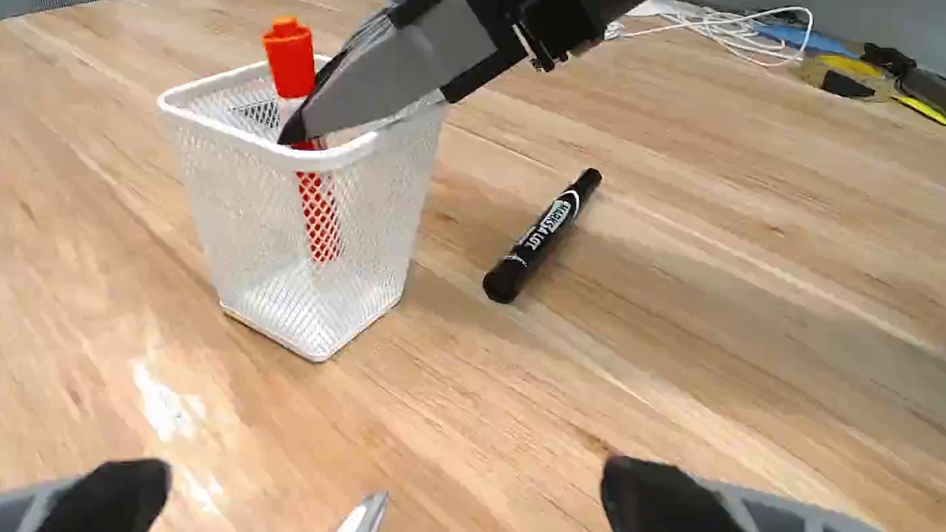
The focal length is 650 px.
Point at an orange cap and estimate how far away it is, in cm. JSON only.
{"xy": [290, 40], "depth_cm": 23.5}
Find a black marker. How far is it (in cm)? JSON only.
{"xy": [506, 278], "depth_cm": 34.1}
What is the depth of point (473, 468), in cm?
25.7
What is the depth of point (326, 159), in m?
0.226
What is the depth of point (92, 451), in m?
0.255
